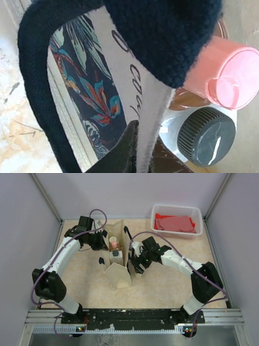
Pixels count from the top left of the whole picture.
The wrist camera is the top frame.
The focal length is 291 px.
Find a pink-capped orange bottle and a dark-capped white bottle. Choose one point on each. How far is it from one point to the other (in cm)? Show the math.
Pink-capped orange bottle: pixel (225, 71), depth ≈ 11.6 cm
Dark-capped white bottle: pixel (206, 135), depth ≈ 16.0 cm
Difference in the image plane ≈ 3.2 cm
Depth difference = 16.0 - 11.6 = 4.4 cm
Distance = √(difference in the image plane² + depth difference²) = √(3.2² + 4.4²) = 5.4 cm
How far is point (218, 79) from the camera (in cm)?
11.6
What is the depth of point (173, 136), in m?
0.166
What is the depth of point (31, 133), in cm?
30.6
